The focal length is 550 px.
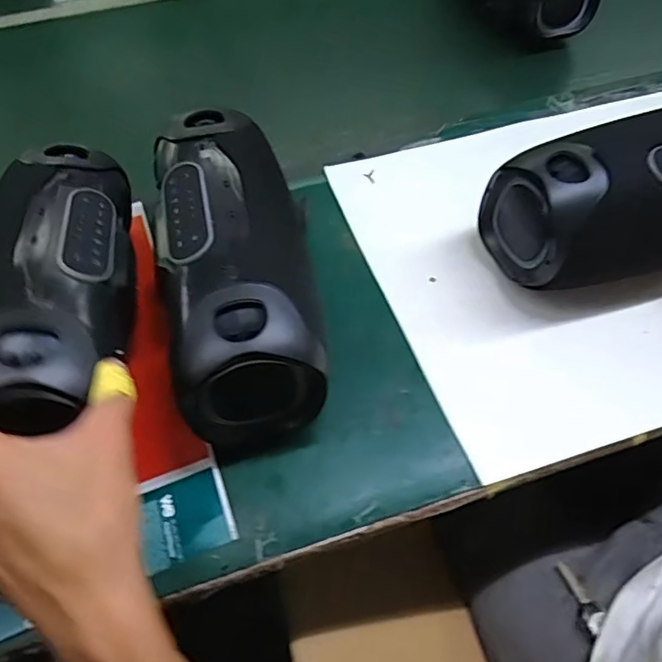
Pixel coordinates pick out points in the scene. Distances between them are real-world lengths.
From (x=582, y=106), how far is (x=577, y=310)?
0.315 meters

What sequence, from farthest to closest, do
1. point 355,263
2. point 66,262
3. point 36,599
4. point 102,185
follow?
point 355,263
point 102,185
point 66,262
point 36,599

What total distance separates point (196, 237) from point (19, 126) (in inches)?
21.91

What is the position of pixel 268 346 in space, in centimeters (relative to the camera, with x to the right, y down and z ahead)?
(-4.3, 0.8, 37.5)

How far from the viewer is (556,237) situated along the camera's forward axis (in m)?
0.455

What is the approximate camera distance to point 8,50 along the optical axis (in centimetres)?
78.2

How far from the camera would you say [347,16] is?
876 mm

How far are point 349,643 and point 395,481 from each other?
0.188m

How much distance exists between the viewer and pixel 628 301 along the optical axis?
0.524 meters

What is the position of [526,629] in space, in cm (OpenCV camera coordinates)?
(17.3, 26.2, 54.7)

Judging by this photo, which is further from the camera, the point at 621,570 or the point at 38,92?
the point at 38,92

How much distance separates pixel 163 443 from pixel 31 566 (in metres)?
0.193

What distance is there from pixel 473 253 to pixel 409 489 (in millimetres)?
233

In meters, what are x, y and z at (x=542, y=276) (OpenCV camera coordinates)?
(0.178, -0.050, 0.478)

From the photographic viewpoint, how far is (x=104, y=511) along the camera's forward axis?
0.932 feet

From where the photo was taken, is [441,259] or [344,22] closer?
[441,259]

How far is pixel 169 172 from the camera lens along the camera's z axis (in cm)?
44.2

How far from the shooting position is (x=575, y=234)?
44.9cm

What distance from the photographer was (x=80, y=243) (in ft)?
1.266

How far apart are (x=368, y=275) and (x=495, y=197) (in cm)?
13.7

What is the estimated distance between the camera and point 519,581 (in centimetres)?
56.8

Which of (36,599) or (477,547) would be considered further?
(477,547)

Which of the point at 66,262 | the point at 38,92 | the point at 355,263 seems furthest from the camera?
the point at 38,92
